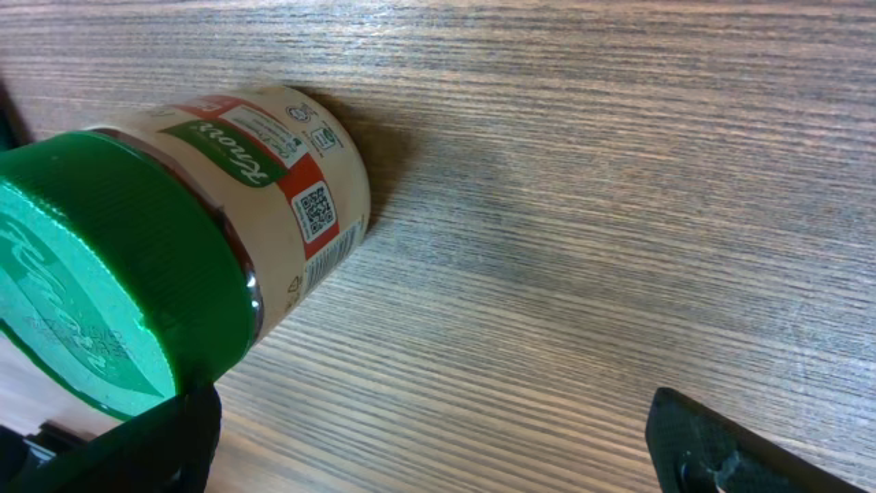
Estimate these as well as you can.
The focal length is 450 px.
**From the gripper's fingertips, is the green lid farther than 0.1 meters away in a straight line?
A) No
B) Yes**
A

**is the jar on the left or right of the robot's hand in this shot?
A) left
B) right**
A

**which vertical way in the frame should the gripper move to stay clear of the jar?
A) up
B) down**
B

